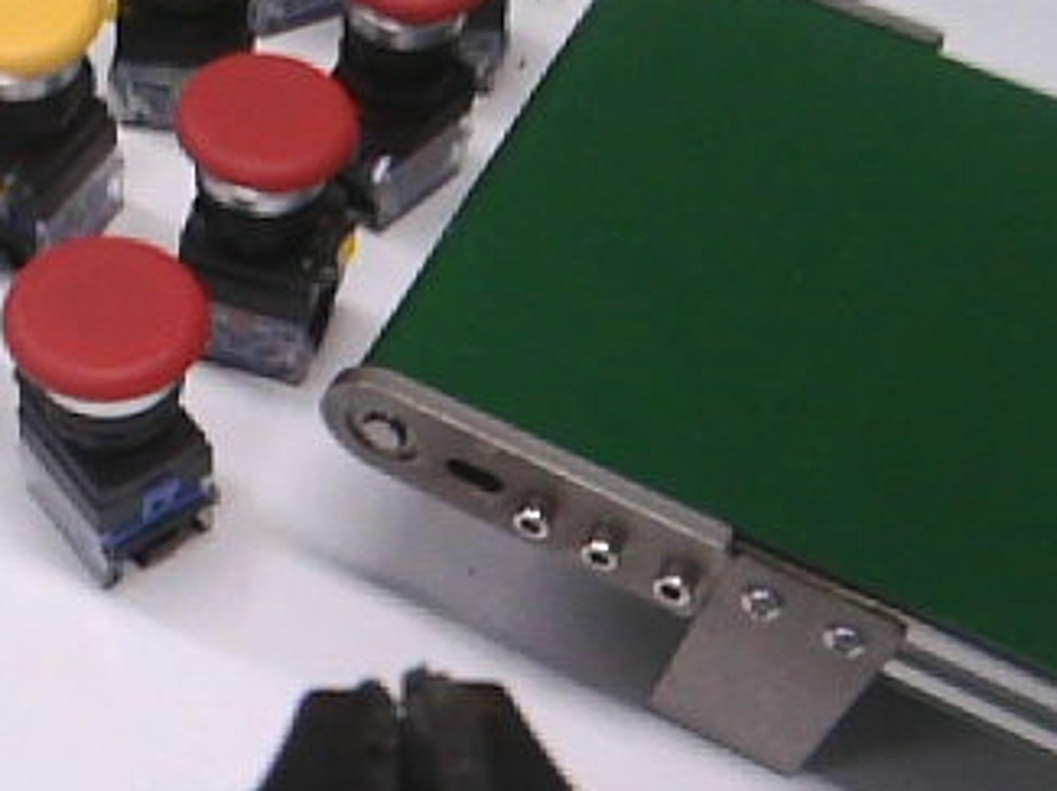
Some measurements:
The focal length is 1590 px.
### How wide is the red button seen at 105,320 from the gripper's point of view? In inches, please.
approx. 1.5 inches

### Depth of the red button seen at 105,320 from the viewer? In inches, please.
approx. 11.7 inches

